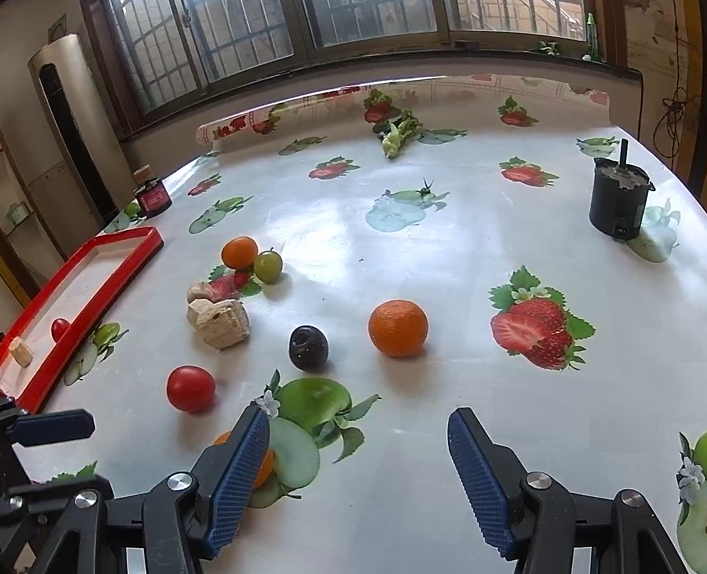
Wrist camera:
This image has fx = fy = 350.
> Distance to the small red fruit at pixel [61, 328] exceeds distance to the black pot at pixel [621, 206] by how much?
2.2 inches behind.
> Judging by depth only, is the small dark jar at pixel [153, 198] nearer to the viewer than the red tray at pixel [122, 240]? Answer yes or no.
no
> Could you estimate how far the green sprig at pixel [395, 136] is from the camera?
I'd say 18.7 inches.
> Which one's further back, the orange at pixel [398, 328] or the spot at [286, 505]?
I'd go with the orange at pixel [398, 328].
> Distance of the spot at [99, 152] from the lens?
60.0 inches.
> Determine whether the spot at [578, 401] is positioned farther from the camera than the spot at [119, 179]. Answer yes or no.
no
